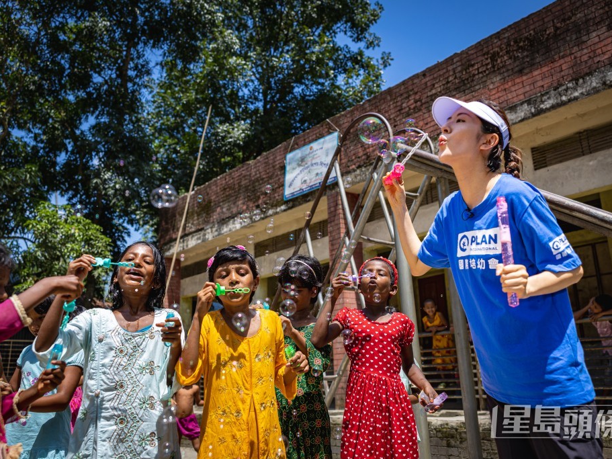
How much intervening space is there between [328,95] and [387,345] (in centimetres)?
1461

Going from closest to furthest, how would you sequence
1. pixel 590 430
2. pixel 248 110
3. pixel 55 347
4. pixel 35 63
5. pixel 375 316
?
1. pixel 590 430
2. pixel 55 347
3. pixel 375 316
4. pixel 35 63
5. pixel 248 110

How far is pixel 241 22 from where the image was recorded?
54.6ft

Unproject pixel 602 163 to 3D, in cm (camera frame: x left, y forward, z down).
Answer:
(-377, 641, -84)

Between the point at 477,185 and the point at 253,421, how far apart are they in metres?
1.45

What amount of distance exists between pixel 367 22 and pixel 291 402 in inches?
641

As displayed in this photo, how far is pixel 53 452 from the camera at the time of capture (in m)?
2.90

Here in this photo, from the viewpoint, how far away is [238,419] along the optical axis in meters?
2.31

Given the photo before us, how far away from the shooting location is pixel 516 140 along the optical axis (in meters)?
7.12

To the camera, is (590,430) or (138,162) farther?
(138,162)

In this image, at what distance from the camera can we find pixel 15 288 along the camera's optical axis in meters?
10.7

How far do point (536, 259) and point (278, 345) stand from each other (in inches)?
56.3

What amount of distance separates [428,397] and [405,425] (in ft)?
0.69

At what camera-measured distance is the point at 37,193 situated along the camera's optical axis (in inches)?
480

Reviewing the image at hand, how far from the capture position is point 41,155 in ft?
43.0

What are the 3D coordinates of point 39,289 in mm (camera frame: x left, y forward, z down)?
(915, 1723, 207)

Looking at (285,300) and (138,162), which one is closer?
(285,300)

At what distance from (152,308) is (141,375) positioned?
1.35ft

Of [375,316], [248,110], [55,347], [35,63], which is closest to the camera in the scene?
[55,347]

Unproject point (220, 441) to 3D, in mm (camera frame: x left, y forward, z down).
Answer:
(383, 2257, 950)

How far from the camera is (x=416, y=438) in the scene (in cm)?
288

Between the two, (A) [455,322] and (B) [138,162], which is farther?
(B) [138,162]

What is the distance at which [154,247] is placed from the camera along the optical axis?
272 centimetres
